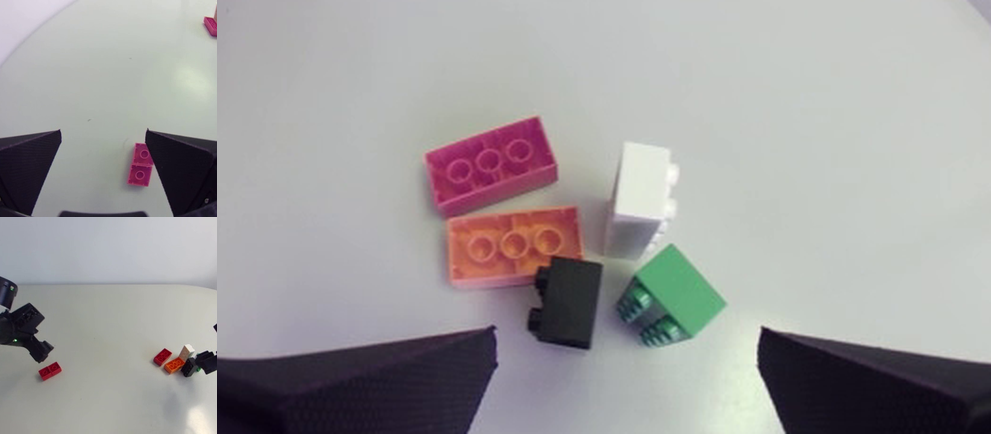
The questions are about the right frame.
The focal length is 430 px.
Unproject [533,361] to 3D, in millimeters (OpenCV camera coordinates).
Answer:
(-35, 69, 198)

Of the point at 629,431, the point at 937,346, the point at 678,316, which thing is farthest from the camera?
the point at 937,346

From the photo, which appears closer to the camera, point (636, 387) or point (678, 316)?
point (678, 316)

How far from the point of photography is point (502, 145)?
0.222 meters

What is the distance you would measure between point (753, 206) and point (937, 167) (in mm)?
176

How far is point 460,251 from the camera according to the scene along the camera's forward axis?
0.196m

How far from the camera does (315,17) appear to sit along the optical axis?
26.8 cm

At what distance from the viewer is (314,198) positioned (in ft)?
0.713

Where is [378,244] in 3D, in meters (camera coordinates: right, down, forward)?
(-0.123, 0.014, 0.212)

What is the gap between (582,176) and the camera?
0.232m

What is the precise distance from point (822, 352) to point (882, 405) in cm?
2.3

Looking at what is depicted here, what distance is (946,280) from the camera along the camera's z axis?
0.226 meters

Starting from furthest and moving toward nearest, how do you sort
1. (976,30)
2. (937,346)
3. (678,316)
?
(976,30) → (937,346) → (678,316)

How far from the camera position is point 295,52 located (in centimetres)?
25.5

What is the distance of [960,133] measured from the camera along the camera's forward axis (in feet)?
0.900

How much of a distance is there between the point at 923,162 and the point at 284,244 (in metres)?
0.440

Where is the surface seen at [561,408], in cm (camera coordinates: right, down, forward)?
(-2.1, 9.1, 19.1)

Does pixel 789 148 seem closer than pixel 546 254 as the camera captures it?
No

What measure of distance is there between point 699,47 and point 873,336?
0.217 meters

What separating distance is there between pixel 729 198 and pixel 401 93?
212 mm

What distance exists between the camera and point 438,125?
238 mm

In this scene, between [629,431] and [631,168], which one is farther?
[629,431]

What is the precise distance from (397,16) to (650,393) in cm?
30.3
